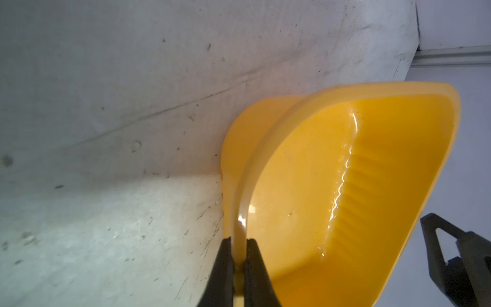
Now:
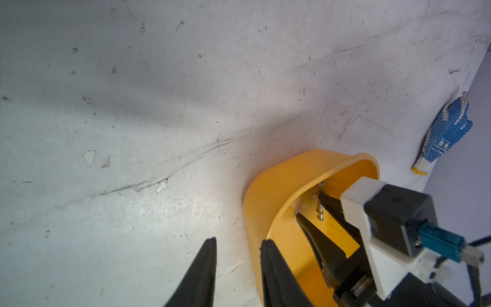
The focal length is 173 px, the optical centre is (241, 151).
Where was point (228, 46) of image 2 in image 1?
out of view
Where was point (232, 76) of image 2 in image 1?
out of view
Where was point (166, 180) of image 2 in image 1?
out of view
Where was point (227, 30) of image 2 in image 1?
out of view
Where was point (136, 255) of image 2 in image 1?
out of view
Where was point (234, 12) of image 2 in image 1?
out of view
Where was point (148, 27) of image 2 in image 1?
out of view
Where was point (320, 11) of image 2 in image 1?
out of view
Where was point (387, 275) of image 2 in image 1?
out of view
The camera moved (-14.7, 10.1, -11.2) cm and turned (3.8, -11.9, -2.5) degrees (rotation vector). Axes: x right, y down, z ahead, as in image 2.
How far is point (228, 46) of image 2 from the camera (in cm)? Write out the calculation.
Same point in image 1: out of view, so can't triangulate
Depth ≈ 14.8 cm
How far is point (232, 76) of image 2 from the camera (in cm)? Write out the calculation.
Same point in image 1: out of view, so can't triangulate
Depth ≈ 15.7 cm
